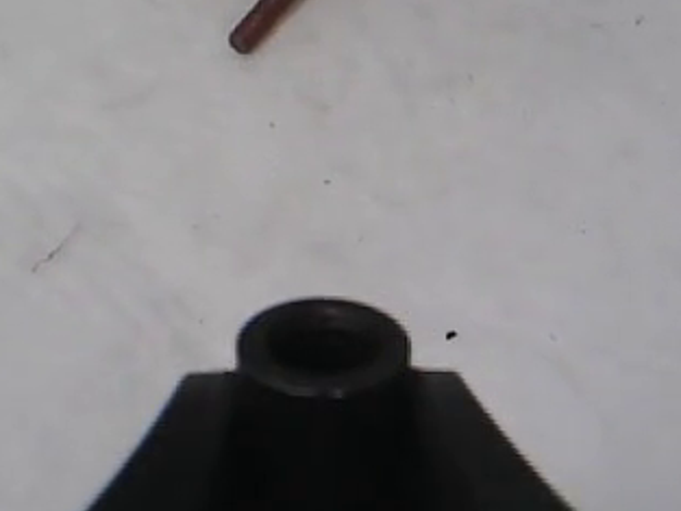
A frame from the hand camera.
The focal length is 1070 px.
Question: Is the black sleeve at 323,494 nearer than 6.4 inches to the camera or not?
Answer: Yes

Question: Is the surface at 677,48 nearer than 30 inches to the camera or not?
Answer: Yes

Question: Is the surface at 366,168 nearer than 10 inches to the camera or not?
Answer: No

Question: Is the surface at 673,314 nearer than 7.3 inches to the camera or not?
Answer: No

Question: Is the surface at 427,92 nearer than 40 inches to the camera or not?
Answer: Yes

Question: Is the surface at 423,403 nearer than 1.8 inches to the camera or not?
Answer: No

